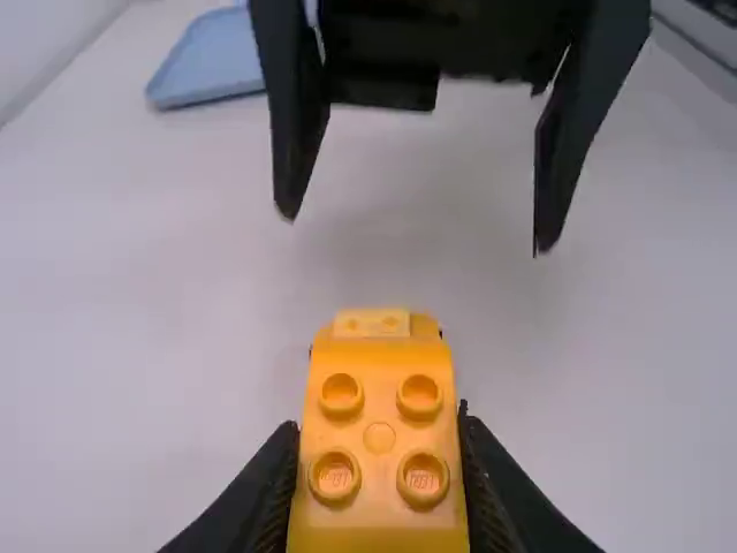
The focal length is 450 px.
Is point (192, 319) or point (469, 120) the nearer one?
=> point (192, 319)
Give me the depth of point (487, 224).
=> about 0.277 m
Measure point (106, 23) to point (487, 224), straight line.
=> about 0.730 m
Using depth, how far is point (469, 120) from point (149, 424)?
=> about 0.307 m
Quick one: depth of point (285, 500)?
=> about 0.075 m
